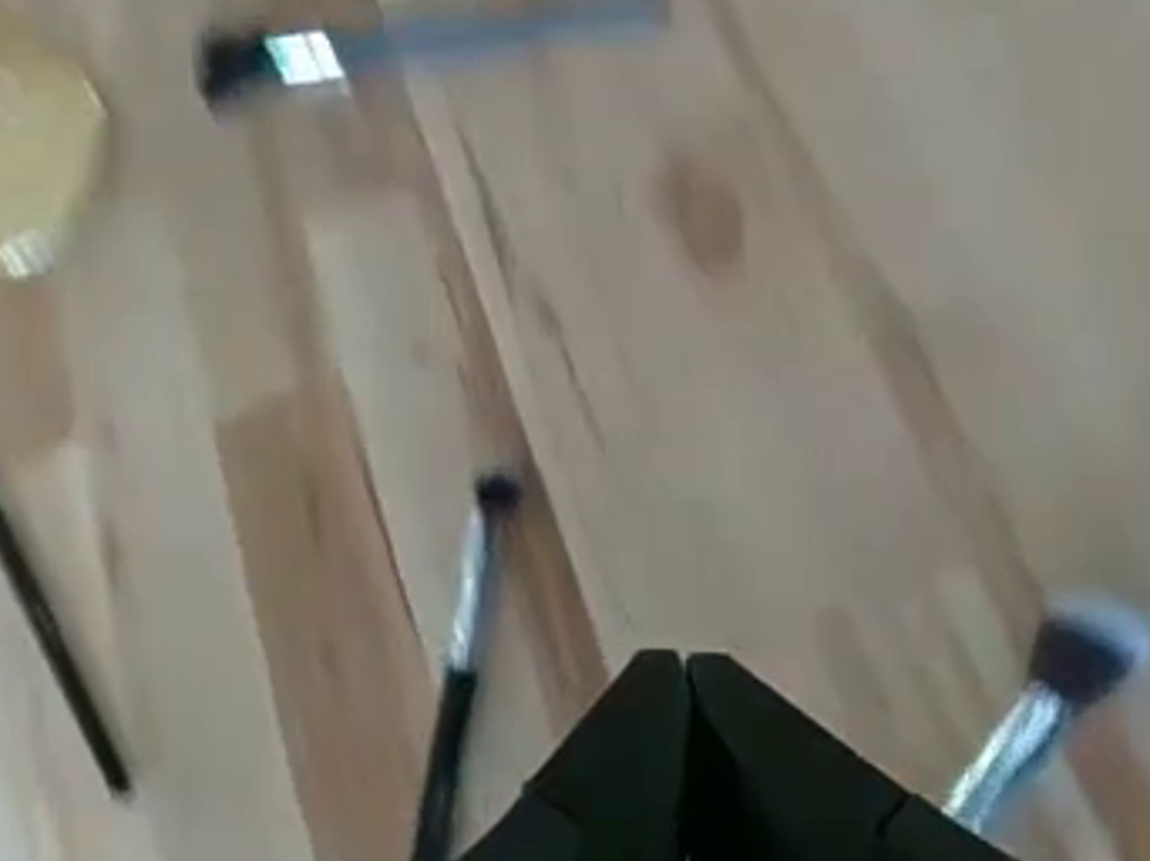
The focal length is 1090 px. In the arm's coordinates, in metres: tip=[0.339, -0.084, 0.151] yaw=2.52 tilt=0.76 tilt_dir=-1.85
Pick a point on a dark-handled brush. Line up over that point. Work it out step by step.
Dark-handled brush: at (499, 492)
Where the gripper would land: (851, 831)
Gap right in the image ≈ -0.082 m
Gap up in the image ≈ 0.087 m
Image right, in the arm's axes = (cos(yaw), sin(yaw)) = (cos(2.52), sin(2.52)) = (-0.813, 0.582)
Image up, in the arm's axes = (-sin(yaw), cos(yaw)) = (-0.582, -0.813)
Move = gap right × image right + gap up × image up = -0.082 × (-0.813, 0.582) + 0.087 × (-0.582, -0.813) = (0.016, -0.118) m
Goal = tip + move = (0.339, -0.084) + (0.016, -0.118) = (0.355, -0.202) m
Distance to move = √(0.016² + (-0.118)²) = 0.119 m
Lined up already (within 0.02 m)? 0.119 ≥ 0.02, so no
